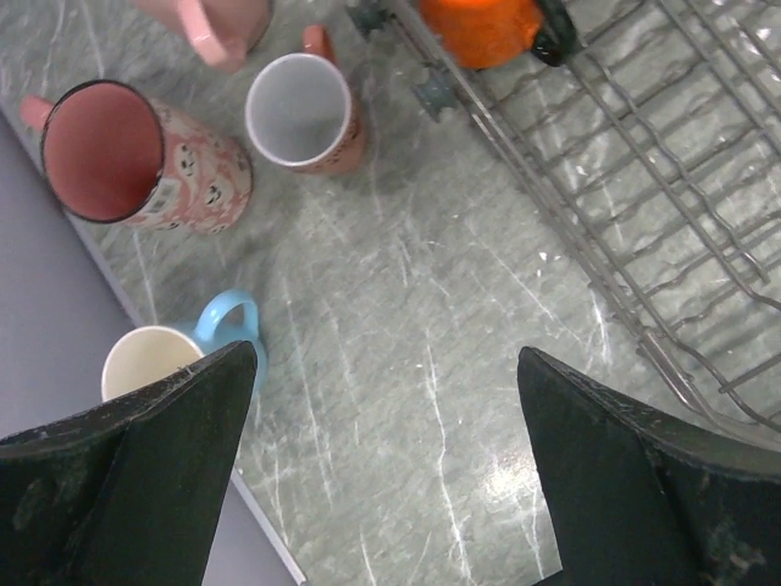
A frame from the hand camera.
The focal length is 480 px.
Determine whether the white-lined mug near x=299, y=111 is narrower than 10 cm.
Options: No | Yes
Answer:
Yes
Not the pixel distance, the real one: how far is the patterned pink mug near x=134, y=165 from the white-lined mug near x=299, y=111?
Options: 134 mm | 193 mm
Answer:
134 mm
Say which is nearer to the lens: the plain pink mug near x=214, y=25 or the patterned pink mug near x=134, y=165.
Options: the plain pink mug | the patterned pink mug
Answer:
the plain pink mug
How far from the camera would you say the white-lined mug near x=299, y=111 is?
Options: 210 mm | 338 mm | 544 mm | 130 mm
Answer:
338 mm
